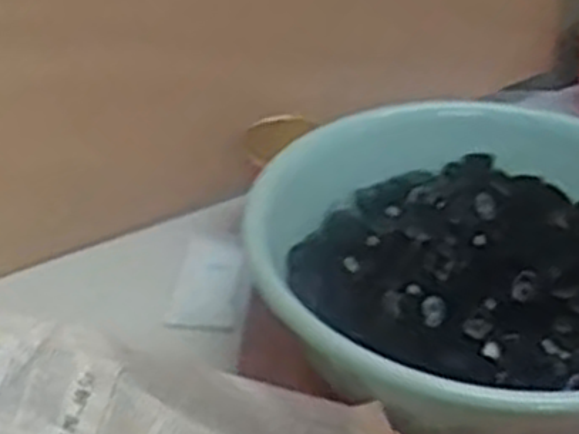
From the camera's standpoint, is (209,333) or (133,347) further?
(209,333)

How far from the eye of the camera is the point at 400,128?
0.777 m

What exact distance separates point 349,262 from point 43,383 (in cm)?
21.3

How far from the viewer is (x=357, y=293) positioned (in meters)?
0.702

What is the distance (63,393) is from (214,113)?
0.853 ft

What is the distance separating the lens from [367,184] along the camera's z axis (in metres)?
0.777

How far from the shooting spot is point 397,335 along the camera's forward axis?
0.690m

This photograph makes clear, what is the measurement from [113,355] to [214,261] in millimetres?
154

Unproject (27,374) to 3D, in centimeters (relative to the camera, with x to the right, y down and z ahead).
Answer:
(-16.6, 10.0, 67.4)

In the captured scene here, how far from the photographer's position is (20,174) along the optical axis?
0.762m

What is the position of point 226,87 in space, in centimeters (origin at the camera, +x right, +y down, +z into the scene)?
(-5.0, -10.3, 84.7)

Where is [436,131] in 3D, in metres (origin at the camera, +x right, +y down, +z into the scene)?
(0.106, -0.062, 0.782)

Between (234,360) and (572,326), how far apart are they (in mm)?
225

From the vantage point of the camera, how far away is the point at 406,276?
2.351 ft

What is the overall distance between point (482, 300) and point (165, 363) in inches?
8.46

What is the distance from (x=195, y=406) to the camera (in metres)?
0.647

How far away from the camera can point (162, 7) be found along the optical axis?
0.770 m

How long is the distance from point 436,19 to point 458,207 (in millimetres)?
253

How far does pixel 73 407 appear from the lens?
662 mm
